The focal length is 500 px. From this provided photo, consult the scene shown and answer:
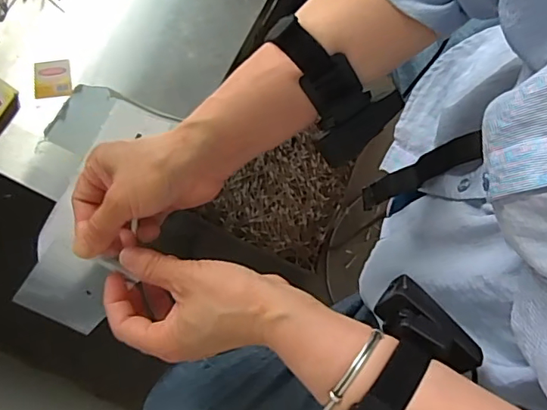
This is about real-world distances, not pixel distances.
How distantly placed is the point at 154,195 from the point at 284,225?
61.4 centimetres

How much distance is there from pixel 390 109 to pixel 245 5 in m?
0.26

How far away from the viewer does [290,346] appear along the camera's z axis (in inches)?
12.60

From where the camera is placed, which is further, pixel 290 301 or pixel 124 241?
pixel 124 241

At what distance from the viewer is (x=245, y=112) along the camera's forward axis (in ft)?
1.11

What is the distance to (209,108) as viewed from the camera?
34.3cm

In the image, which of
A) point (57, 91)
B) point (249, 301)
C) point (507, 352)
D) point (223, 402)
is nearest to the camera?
point (249, 301)

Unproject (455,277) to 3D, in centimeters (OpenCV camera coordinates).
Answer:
(13.4, 5.3, 37.9)

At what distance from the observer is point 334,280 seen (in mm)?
1042

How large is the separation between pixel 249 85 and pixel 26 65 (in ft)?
1.05

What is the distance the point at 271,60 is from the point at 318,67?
32 mm

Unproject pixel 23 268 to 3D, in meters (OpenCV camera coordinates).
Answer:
(-0.460, 0.115, 0.929)

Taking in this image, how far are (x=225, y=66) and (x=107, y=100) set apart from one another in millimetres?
130

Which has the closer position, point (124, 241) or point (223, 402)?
point (124, 241)

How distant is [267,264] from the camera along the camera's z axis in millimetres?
910

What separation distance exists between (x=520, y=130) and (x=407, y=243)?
21.7 centimetres

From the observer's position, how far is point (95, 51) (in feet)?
1.74

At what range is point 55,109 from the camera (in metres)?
0.52

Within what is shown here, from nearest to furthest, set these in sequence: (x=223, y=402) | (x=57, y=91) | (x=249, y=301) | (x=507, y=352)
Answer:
(x=249, y=301) → (x=507, y=352) → (x=223, y=402) → (x=57, y=91)

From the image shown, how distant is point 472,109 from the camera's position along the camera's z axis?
40.4 cm

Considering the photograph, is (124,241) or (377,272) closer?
(124,241)

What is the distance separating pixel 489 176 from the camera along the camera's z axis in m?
0.28

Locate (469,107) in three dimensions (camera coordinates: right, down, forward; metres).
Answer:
(0.159, -0.080, 0.408)
